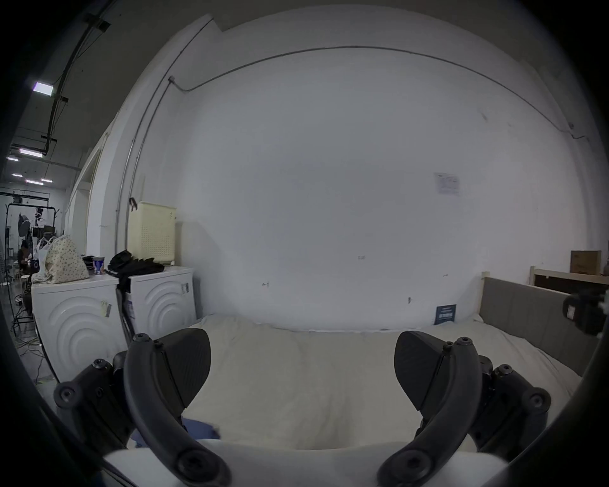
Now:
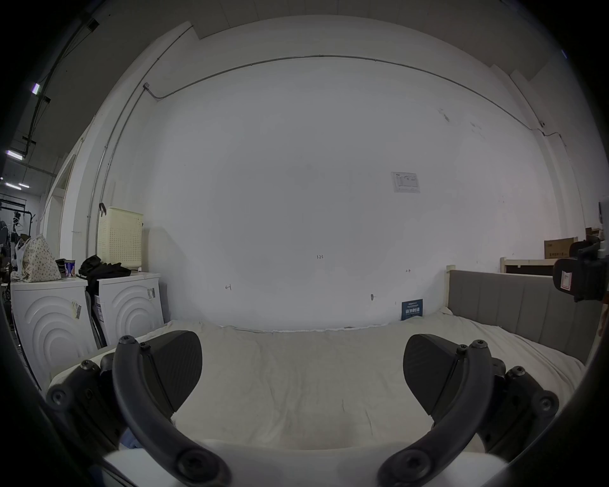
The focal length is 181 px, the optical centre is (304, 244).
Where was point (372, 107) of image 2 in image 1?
[412, 103]
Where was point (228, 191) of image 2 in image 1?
[267, 187]
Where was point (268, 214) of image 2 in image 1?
[309, 212]
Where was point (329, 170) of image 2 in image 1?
[372, 169]
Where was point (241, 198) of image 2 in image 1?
[281, 195]
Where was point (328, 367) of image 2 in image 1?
[369, 371]
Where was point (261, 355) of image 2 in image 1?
[301, 357]
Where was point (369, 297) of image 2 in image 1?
[406, 300]
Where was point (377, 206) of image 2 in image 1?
[419, 208]
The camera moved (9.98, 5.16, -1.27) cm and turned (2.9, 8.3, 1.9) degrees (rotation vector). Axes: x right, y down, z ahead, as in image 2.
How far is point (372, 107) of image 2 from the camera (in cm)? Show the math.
Match in image 1: (412, 103)
Lens distortion: too large to triangulate
Estimated depth ≈ 119.8 cm
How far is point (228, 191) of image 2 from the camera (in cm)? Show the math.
Match in image 1: (267, 187)
Lens distortion: too large to triangulate
Estimated depth ≈ 120.9 cm
